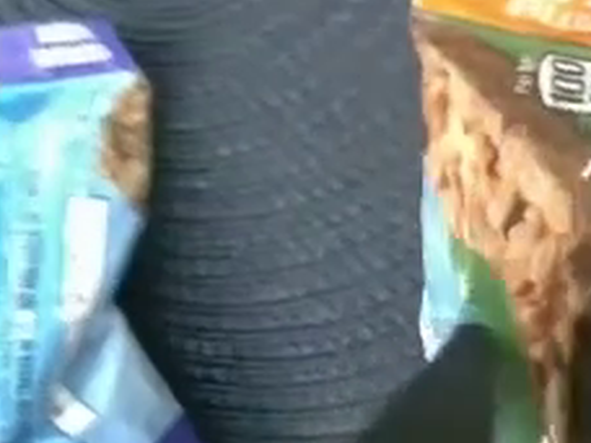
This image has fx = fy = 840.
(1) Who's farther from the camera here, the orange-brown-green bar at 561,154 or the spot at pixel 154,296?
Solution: spot at pixel 154,296
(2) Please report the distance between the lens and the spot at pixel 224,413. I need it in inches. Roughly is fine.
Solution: 6
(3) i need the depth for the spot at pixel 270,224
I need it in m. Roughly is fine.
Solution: 0.15
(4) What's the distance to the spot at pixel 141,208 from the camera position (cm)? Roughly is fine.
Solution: 15
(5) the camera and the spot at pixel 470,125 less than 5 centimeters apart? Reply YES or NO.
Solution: NO
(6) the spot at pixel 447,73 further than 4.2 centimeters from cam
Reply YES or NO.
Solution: YES
